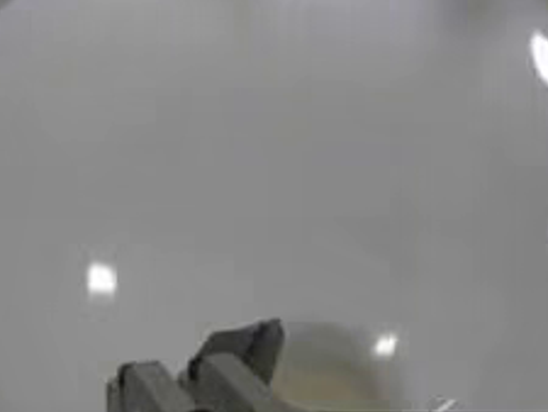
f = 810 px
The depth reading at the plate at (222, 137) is 0.368 meters.
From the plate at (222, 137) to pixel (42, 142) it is 0.075 meters.
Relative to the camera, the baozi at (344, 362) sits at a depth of 0.379 meters.
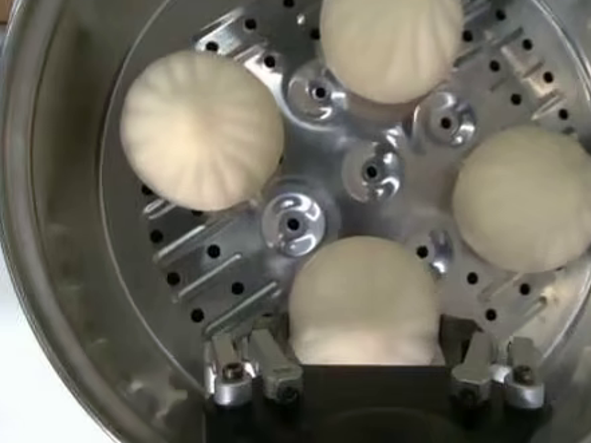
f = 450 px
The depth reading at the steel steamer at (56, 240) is 0.187 meters.
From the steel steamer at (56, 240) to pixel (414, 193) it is 0.172 meters.
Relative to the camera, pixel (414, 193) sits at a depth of 0.243 meters.
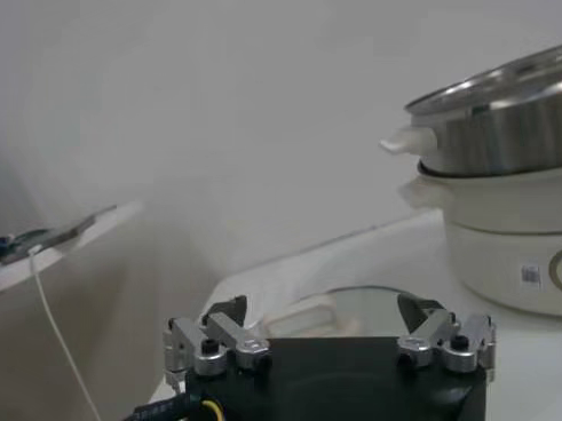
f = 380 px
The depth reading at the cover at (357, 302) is 0.488 meters.
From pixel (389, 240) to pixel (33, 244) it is 0.514 meters.
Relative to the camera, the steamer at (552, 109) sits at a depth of 0.261 meters.
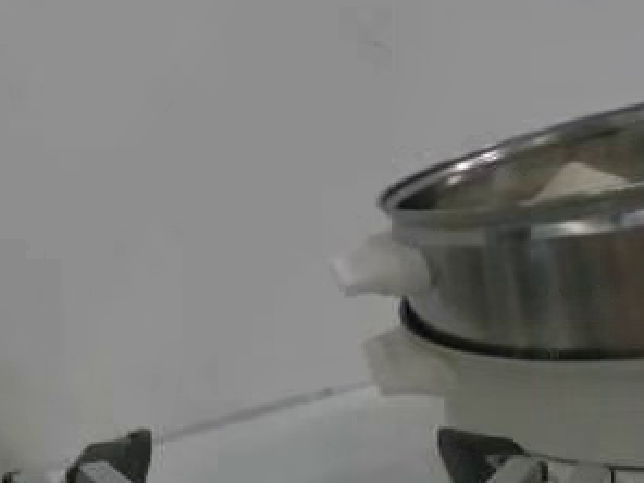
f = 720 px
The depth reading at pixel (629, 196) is 0.294 meters.
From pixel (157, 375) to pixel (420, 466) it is 0.312 meters.
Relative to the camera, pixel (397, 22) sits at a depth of 0.701 meters.
